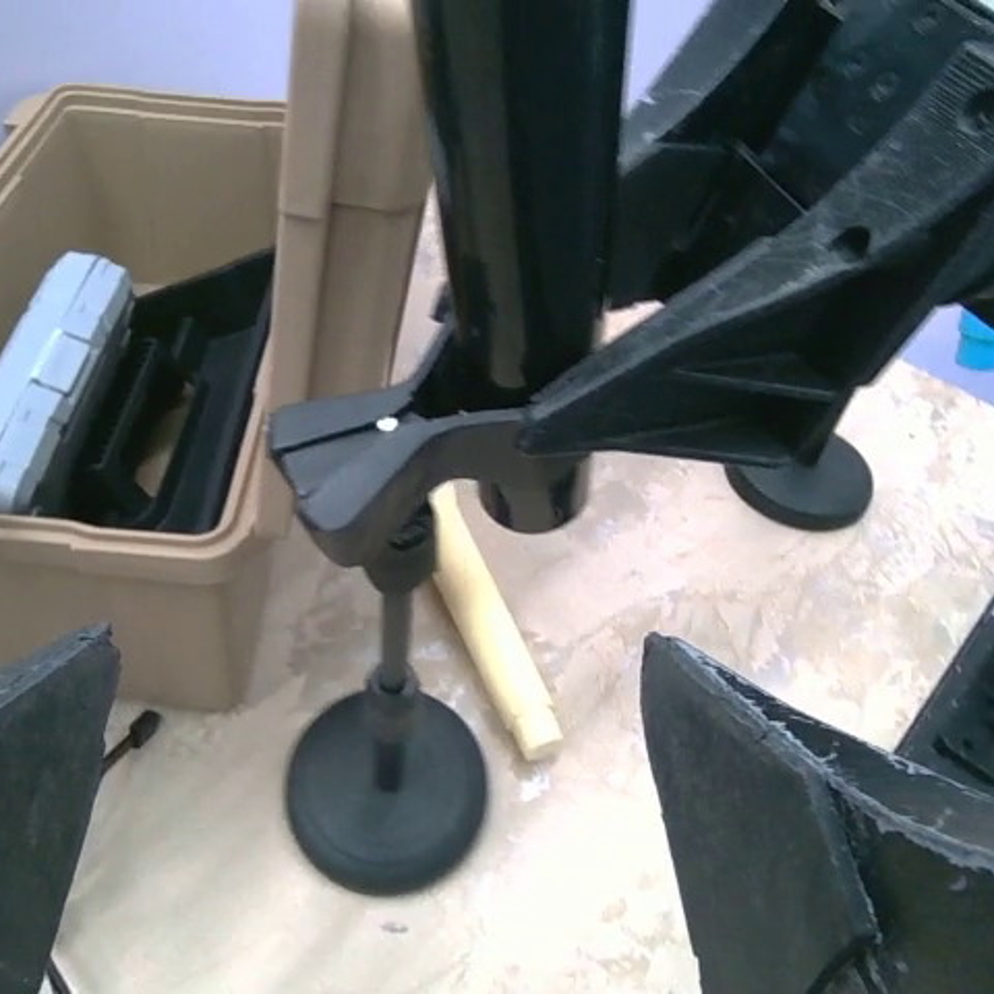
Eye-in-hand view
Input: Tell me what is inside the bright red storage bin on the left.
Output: The bin on the left is tan, not red, and it holds a pale grey case and a black plastic item.
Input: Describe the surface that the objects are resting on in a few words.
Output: A mottled beige and white surface
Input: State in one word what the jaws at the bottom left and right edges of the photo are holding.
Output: Nothing
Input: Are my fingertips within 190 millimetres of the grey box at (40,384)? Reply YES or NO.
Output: NO
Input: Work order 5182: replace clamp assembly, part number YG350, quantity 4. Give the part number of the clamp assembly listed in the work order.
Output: The part number of the clamp assembly is YG350.
